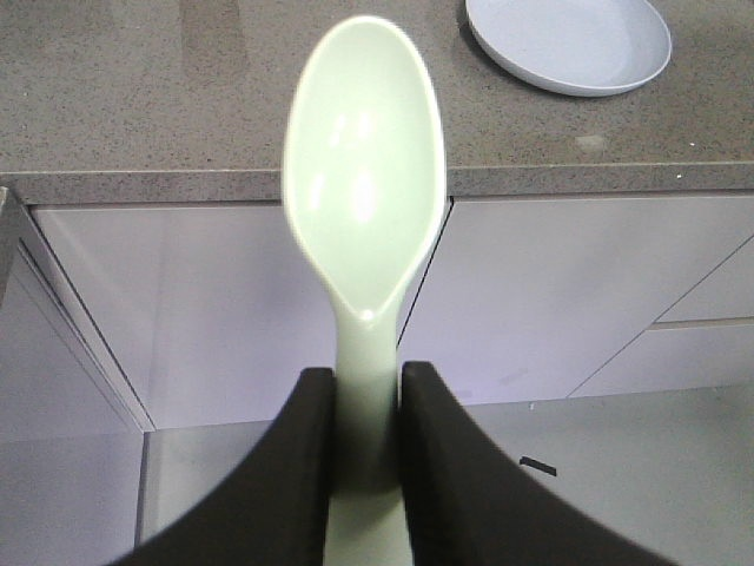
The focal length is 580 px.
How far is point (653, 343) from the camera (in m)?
0.991
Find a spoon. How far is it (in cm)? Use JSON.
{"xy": [362, 152], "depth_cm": 12.0}
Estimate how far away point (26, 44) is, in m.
0.557
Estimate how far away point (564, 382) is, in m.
1.119
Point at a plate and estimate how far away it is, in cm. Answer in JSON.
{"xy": [577, 47], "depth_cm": 64.0}
